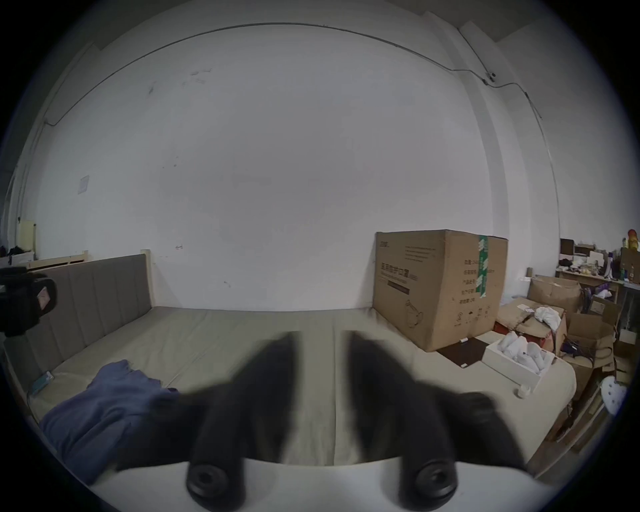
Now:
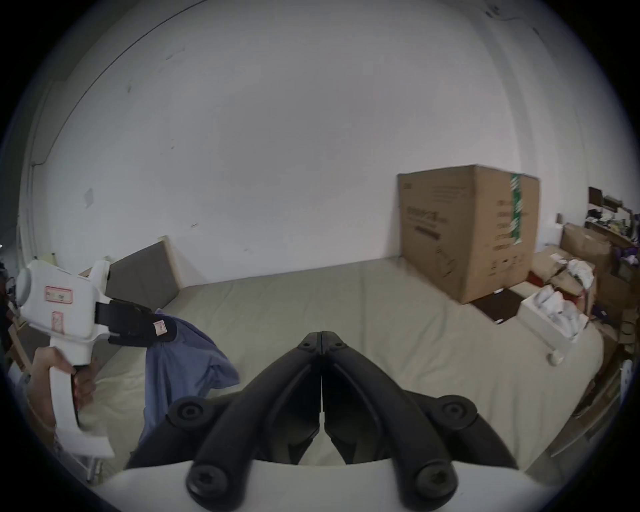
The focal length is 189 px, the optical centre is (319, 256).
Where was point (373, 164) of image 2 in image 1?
[356, 221]
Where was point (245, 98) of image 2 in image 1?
[252, 137]
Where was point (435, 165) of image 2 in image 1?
[412, 226]
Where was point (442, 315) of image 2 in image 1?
[408, 361]
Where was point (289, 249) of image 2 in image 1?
[267, 289]
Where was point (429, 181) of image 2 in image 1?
[404, 241]
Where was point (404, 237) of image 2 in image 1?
[377, 291]
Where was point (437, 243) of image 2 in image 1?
[407, 297]
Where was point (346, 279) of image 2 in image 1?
[319, 325]
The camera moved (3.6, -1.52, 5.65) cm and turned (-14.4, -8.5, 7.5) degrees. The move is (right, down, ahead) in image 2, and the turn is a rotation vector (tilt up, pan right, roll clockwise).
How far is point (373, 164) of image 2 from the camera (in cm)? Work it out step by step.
Same point in image 1: (356, 221)
Lens distortion: too large to triangulate
Depth by eye ≈ 96.4 cm
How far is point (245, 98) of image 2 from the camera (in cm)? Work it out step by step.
Same point in image 1: (252, 137)
Lens distortion: too large to triangulate
Depth by eye ≈ 79.7 cm
